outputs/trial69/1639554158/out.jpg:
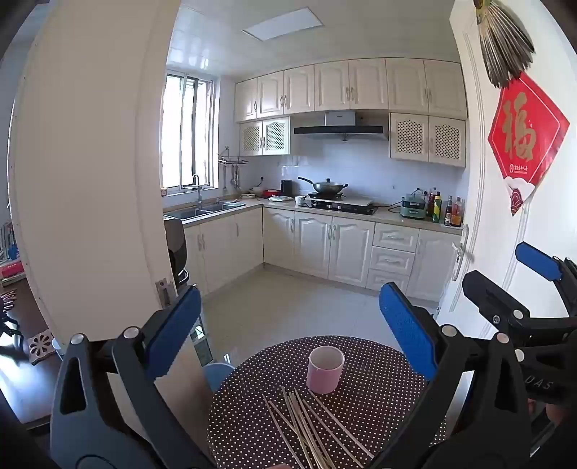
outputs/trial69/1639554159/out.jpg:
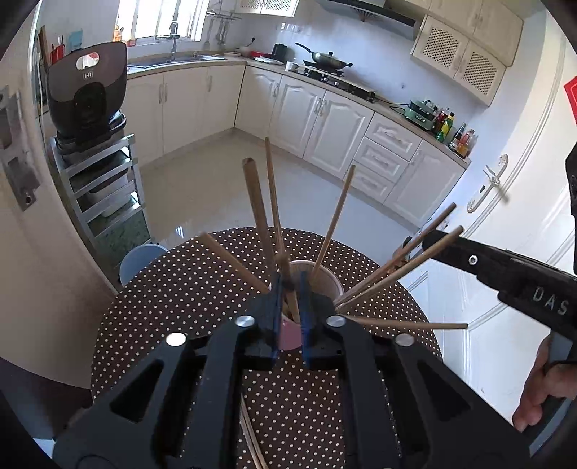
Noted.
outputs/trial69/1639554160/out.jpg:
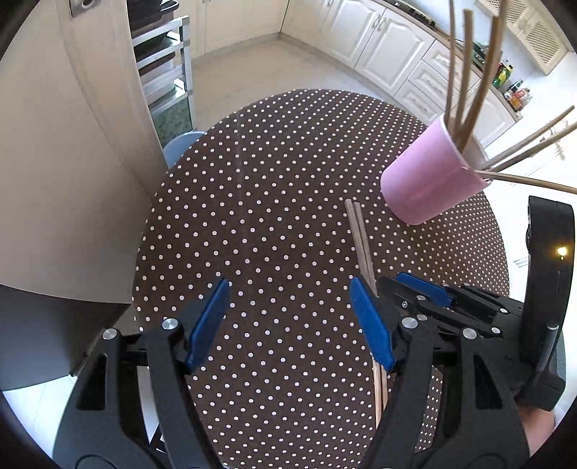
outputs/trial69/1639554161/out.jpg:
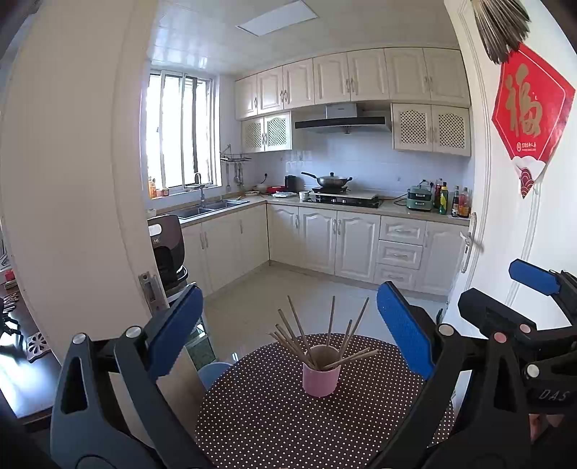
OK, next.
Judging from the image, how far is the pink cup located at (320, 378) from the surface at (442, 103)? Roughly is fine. Estimated: 2.1 meters.
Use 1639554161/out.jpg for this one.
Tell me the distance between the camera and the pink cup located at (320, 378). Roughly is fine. It's roughly 0.4 meters from the lens.
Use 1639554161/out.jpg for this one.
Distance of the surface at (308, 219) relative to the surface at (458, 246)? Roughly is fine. It comes to 1.4 meters.
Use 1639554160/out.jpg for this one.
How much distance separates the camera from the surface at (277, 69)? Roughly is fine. Approximately 1.3 meters.
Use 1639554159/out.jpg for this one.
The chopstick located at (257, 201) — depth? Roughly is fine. Depth: 0.1 meters.
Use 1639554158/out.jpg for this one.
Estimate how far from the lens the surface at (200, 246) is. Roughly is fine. It's 1.8 meters away.
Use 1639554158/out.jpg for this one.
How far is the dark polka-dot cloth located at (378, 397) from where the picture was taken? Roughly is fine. Around 0.4 meters.
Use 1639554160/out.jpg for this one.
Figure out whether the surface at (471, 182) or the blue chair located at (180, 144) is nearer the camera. That would be the surface at (471, 182).
